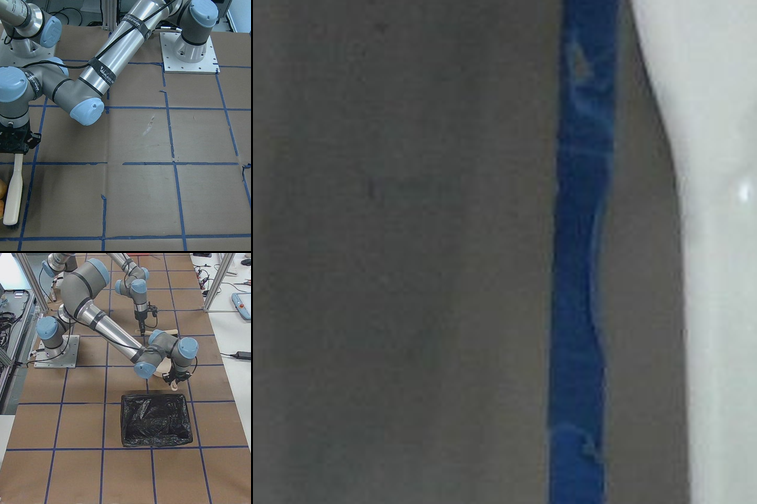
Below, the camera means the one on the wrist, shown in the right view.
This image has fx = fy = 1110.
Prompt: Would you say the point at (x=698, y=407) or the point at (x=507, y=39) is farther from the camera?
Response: The point at (x=507, y=39).

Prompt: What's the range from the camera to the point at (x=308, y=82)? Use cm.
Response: 20.2 cm.

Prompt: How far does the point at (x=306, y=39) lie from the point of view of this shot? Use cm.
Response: 20.2 cm.

